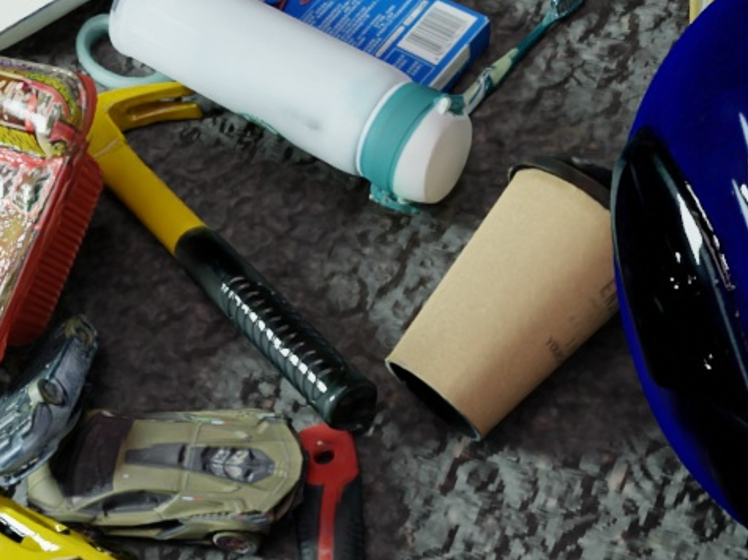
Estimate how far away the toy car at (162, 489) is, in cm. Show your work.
Edges: (23, 480), (301, 480)
True span across the line of sight ≈ 14.3 cm
Span in pixels = 301 − 23 = 278 px
Focal length ≈ 1450 px
Depth = focal length × true span ÷ span in pixels = 1450 × 14.3 ÷ 278 = 74.6 cm
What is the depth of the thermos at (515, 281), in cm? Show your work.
Edges: (609, 170), (444, 418)
True span across the line of sight ≈ 14.8 cm
Span in pixels = √((609 − 444)² + (418 − 170)²) = 298 px
Depth = focal length × true span ÷ span in pixels = 1450 × 14.8 ÷ 298 = 72.0 cm
